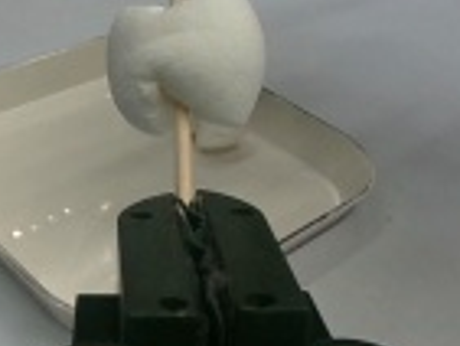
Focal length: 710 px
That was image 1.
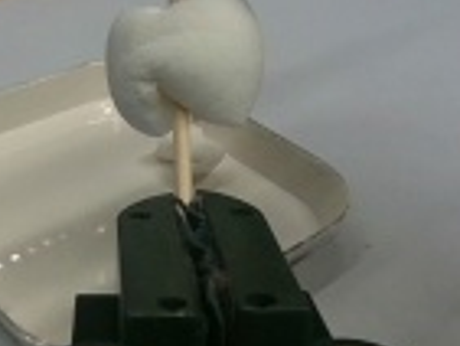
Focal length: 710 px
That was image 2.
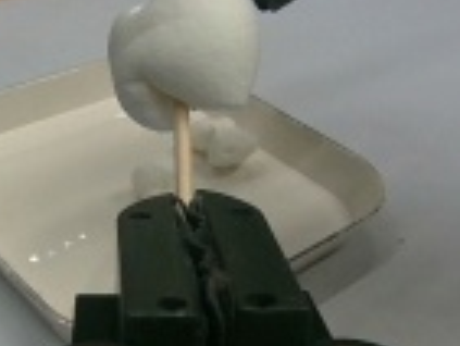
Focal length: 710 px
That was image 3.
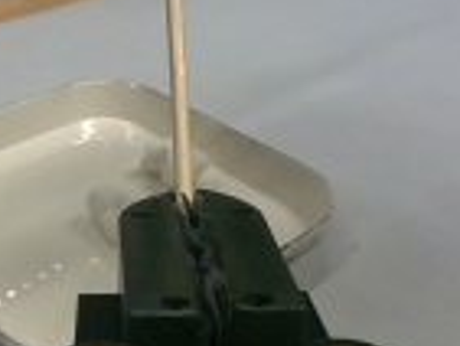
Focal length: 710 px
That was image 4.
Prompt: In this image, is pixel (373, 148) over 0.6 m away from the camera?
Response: nope

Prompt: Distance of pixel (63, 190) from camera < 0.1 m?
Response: nope

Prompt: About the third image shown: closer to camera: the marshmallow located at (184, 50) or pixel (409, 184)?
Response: the marshmallow located at (184, 50)

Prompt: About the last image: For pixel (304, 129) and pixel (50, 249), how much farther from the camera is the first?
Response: 0.106 m

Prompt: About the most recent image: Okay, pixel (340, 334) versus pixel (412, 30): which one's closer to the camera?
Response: pixel (340, 334)

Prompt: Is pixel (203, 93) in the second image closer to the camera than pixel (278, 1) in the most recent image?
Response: yep

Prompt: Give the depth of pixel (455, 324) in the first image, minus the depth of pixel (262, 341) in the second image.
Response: 0.176 m

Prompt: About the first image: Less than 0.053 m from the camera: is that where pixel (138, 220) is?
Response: nope

